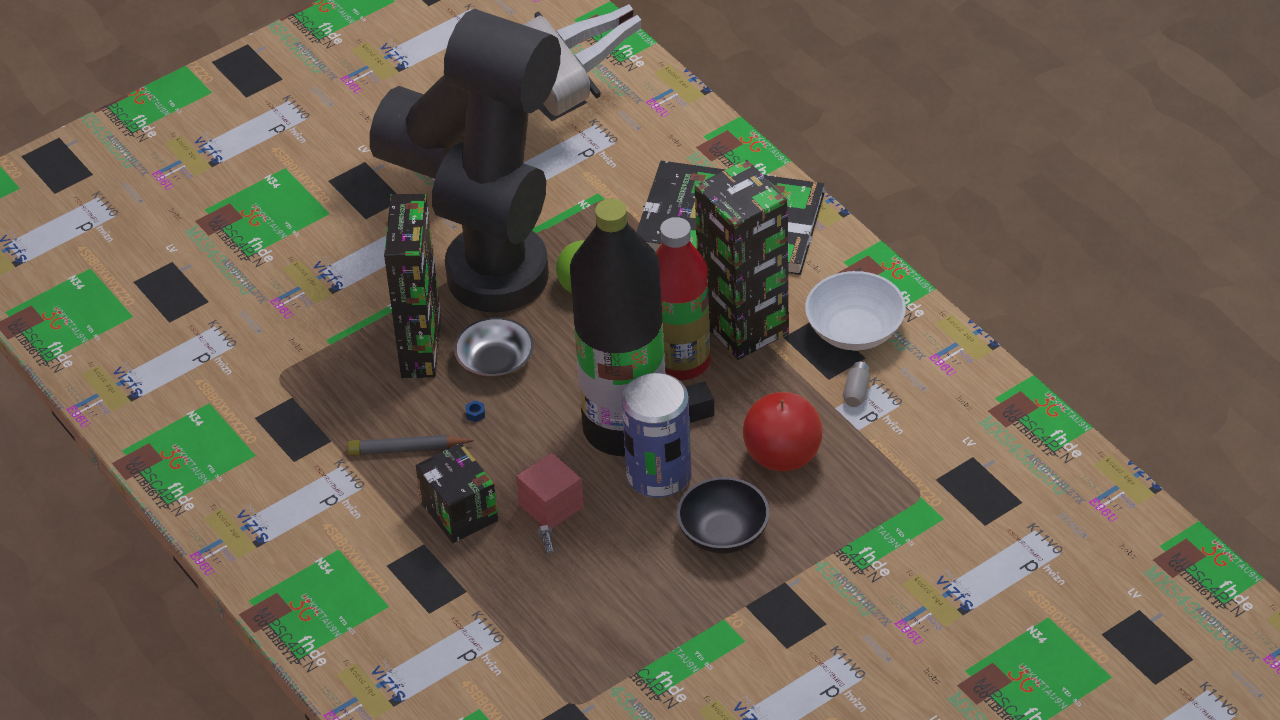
What's the as-the-crow-flies distance from the block at (700, 402) to the bottle at (683, 302) (cm)? Just the number. -> 11
Compute the depth of the nut at (475, 415) in camera coordinates. Answer in cm. Just the number. -> 340
Quick check: how far is the can at (657, 435) from the nut at (475, 415) (cm)? Just the number. -> 24
camera to the can at (657, 435) distance pls
Answer in cm. Just the number. -> 325
Work out how far the block at (700, 402) is from the camera's viewpoint. Answer in cm. Just the number. -> 337
